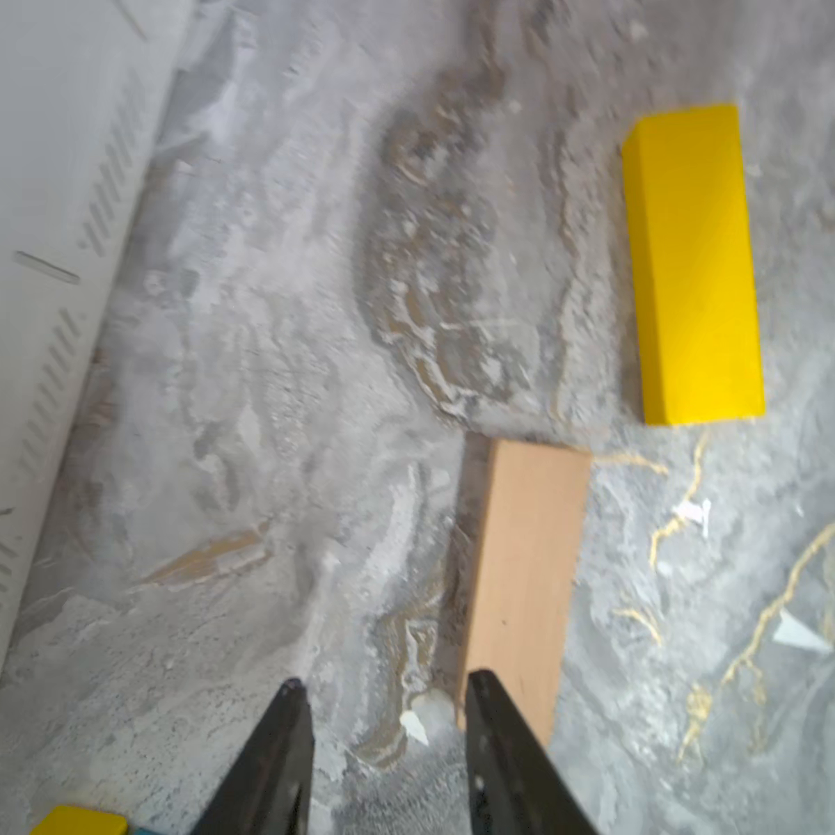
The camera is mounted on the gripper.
Q: Gripper needs to face the yellow block at pixel 700,352. What's the shift across and up/down?
A: left: 10 cm, then down: 4 cm
B: left: 10 cm, then up: 4 cm
C: right: 10 cm, then down: 4 cm
D: right: 10 cm, then up: 4 cm
A: D
